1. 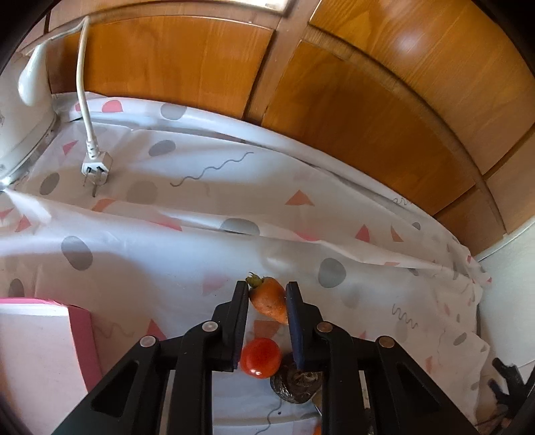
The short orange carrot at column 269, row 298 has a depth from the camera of 0.125 m.
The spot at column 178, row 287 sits 0.139 m from the camera.
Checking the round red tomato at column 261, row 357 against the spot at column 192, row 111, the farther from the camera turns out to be the spot at column 192, row 111.
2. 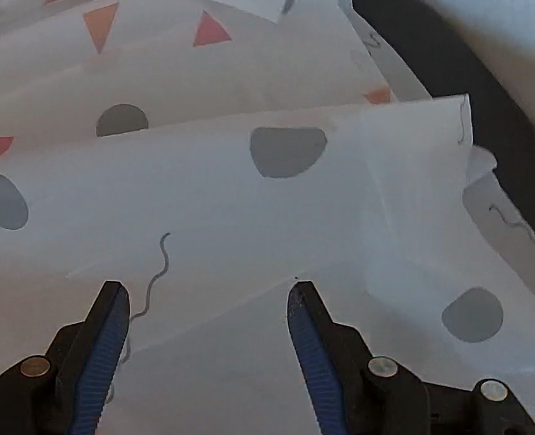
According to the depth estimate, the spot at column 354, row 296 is 0.180 m from the camera.
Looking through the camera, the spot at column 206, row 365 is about 0.165 m away.
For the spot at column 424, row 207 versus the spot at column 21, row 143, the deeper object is the spot at column 21, row 143.
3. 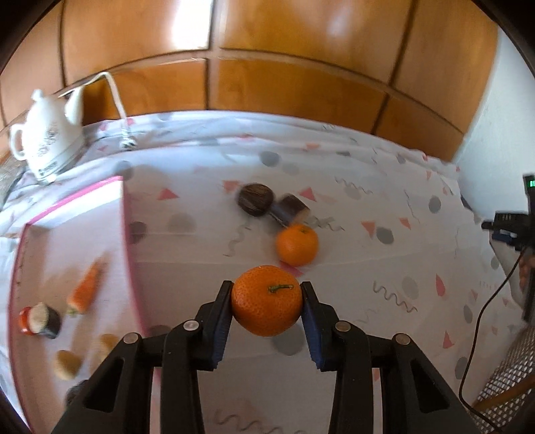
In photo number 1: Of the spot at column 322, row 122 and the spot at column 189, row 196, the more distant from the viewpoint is the spot at column 322, row 122.
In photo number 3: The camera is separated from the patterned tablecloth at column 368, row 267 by 0.211 m.
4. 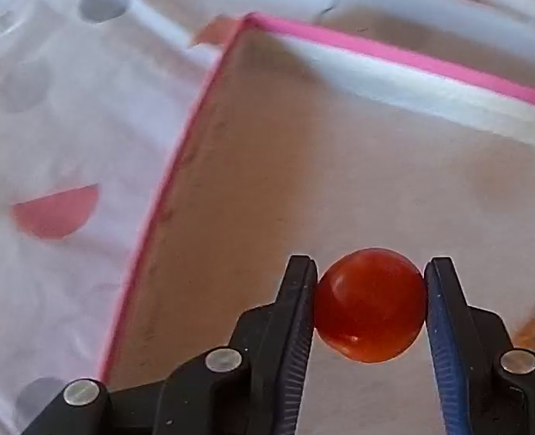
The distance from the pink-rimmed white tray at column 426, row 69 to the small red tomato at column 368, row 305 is 0.126 m.
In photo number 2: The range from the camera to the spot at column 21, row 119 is 0.202 m.
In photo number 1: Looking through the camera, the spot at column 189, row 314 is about 0.134 m away.
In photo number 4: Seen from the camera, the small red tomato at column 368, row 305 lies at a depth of 0.105 m.
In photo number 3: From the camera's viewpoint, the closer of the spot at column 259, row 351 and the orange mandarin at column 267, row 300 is the orange mandarin at column 267, row 300.
